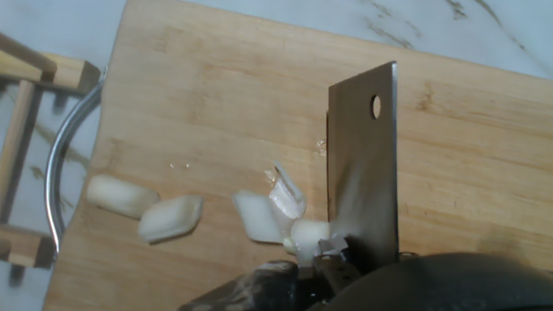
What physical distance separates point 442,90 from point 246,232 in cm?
15.3

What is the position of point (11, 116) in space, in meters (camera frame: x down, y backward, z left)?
(-0.027, -0.283, 0.183)

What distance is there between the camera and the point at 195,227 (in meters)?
0.253

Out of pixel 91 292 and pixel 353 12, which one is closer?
pixel 91 292

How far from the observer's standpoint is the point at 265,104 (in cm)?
26.0

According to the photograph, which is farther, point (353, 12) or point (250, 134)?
point (353, 12)

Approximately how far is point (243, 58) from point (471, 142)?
6.07 inches

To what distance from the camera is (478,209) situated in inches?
9.78

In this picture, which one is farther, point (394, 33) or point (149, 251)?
point (394, 33)

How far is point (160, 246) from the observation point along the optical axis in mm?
252

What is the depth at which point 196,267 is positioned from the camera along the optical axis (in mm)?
250

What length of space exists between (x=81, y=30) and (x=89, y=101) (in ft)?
0.177

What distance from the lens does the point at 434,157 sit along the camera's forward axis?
0.253 meters

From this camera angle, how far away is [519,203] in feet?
0.814

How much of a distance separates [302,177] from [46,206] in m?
0.171

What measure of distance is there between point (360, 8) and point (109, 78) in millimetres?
177

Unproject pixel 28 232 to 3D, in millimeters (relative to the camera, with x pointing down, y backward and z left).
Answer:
(49, -261, 158)

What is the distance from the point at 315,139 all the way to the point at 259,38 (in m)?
0.075

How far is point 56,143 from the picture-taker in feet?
0.898

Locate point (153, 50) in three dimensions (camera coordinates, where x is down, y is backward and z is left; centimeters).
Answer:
(-6.8, -26.6, 8.0)

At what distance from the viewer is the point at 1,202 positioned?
26.7cm
